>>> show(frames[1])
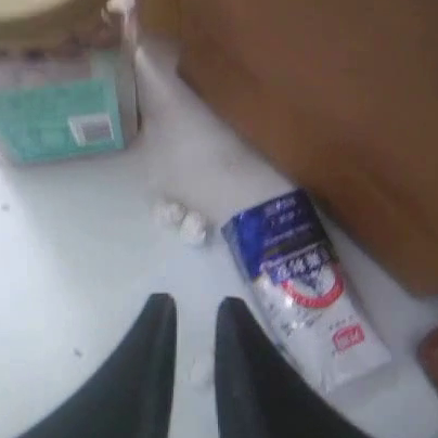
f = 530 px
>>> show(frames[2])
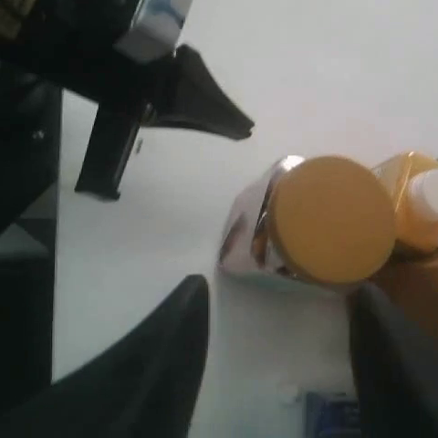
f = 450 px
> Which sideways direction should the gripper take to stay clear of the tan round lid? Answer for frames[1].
Right
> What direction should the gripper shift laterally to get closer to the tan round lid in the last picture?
Right
